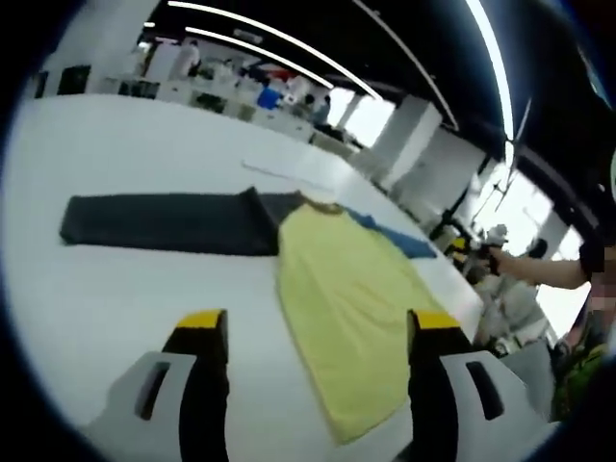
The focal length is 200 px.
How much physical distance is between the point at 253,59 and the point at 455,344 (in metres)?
6.95

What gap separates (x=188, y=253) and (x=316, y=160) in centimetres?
74.9

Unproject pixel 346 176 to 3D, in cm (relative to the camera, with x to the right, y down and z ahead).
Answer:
(13.8, -22.1, 90.0)

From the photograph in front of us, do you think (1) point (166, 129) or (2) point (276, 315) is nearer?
(2) point (276, 315)

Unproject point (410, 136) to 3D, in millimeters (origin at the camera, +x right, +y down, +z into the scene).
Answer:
(1973, -1874, 3672)

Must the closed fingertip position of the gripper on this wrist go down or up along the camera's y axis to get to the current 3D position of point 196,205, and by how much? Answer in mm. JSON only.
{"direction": "up", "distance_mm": 79}

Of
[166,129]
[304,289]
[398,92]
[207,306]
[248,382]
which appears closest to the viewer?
[248,382]

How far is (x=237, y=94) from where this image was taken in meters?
1.85

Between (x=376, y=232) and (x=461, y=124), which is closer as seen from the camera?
(x=376, y=232)

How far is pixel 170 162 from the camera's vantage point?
305 mm

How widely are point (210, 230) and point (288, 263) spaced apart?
10.9cm

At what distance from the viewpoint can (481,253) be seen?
43.9cm

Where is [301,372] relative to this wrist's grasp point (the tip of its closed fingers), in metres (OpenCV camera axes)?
(-0.011, 0.083, 0.026)

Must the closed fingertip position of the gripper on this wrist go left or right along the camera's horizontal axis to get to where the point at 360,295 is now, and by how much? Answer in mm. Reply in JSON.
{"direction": "right", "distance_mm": 66}

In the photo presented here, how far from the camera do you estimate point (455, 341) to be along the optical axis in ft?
0.22

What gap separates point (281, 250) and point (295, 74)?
22.312ft

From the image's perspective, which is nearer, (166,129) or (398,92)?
(166,129)

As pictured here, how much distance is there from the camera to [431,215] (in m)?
2.06

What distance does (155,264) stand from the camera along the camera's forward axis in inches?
6.16

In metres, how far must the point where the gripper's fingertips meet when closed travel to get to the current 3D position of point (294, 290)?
0.11

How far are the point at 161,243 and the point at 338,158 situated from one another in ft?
3.89

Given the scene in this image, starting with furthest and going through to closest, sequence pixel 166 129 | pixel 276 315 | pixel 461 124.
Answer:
pixel 461 124 → pixel 166 129 → pixel 276 315

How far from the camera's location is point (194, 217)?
238 millimetres

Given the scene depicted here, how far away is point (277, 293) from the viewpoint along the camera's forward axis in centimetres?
21.7

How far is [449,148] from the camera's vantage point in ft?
12.89

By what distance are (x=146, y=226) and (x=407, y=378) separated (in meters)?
0.37

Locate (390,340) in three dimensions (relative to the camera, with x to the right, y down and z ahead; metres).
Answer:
(0.099, 0.154, 0.231)
